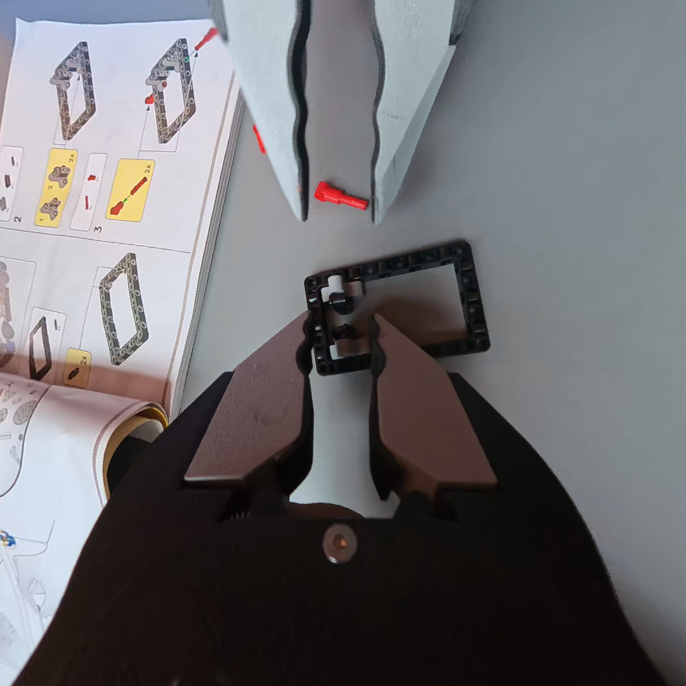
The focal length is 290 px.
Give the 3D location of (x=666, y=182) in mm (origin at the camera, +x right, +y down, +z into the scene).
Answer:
(152, -75, 135)

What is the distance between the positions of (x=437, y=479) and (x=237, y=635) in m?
0.044

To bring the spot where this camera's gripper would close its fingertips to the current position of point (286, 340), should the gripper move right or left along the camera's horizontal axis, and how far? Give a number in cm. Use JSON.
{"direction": "left", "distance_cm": 2.1}

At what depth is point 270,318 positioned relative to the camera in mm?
171

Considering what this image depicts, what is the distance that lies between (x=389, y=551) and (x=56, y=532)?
201 mm

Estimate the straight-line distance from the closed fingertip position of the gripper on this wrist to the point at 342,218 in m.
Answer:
0.058

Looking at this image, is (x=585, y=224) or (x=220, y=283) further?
(x=220, y=283)

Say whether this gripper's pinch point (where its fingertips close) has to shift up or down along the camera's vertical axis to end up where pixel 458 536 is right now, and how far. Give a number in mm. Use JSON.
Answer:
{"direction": "down", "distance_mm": 49}

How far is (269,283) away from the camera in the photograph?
17.2 centimetres

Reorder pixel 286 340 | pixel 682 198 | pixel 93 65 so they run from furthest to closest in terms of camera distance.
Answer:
pixel 93 65 > pixel 682 198 > pixel 286 340

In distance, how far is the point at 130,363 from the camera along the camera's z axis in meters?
0.183

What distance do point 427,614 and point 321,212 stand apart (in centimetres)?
17.3

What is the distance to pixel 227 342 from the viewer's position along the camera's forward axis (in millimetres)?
175

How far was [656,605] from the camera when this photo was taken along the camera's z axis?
0.126 m

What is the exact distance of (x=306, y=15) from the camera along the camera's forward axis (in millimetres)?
97

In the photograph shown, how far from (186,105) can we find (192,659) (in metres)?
0.260

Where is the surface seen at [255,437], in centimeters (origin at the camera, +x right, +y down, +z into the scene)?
(-2.2, 2.4, 7.3)

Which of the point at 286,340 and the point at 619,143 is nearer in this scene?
the point at 286,340

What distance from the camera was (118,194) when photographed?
19.3cm

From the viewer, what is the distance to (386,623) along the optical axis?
0.041 meters

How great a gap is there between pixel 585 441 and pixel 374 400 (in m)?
0.119

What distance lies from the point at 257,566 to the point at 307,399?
43mm

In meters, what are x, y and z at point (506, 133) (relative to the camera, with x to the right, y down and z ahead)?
(0.085, -0.110, 0.150)

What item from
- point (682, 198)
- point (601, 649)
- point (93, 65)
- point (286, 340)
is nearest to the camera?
point (601, 649)

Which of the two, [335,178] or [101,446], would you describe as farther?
[335,178]

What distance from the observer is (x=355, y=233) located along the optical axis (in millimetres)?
163

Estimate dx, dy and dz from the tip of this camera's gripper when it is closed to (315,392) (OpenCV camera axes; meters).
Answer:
(-0.015, 0.043, 0.010)
